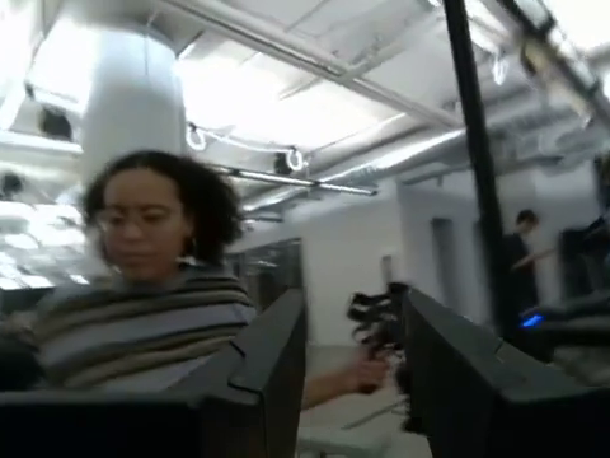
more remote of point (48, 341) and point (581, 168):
Point (581, 168)
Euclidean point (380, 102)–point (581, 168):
2.53 m
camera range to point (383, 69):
3.44 m
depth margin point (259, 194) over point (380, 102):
1.93 m
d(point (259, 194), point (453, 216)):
2.59 m
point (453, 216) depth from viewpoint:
5.37 m
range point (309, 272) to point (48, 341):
4.93 m
